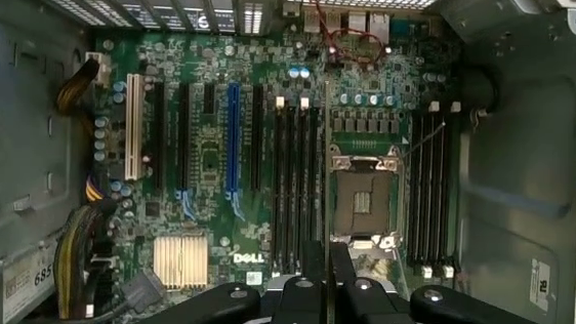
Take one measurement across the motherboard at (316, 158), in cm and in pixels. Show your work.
Real size ≈ 30.8 cm
Edges: (92, 171), (446, 152)
Size in pixels = √((446 − 92)² + (171 − 152)²) = 355 px
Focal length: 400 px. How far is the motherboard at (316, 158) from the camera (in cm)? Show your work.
Depth = focal length × real size ÷ size in pixels = 400 × 30.8 ÷ 355 = 34.7 cm
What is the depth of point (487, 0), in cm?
26.7
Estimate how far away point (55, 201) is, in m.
0.287
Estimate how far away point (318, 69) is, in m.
0.354
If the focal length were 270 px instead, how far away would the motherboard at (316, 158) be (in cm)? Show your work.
Depth = focal length × real size ÷ size in pixels = 270 × 30.8 ÷ 355 = 23.4 cm
